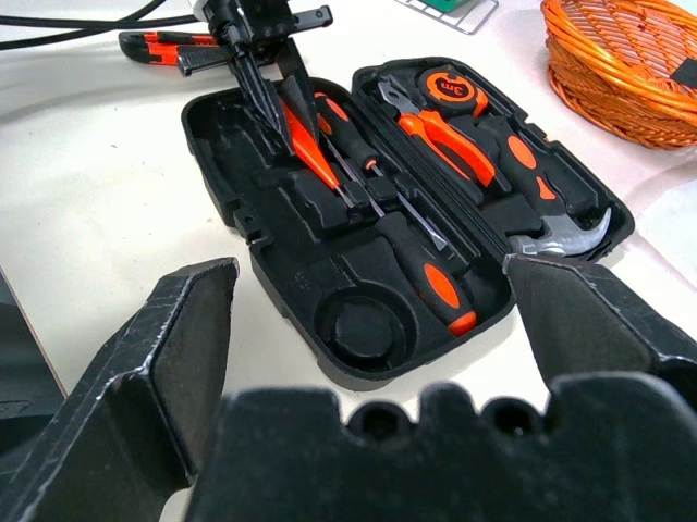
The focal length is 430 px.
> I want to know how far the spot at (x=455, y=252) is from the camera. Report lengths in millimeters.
~286 mm.
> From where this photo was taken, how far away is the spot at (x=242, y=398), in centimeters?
~6.2 cm.
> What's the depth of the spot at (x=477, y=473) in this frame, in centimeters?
~4.9 cm.
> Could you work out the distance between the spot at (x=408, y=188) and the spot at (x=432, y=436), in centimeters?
~26.6 cm.
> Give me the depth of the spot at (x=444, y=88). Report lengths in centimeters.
~37.1 cm.
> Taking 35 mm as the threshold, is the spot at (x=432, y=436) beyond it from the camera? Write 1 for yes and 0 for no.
1
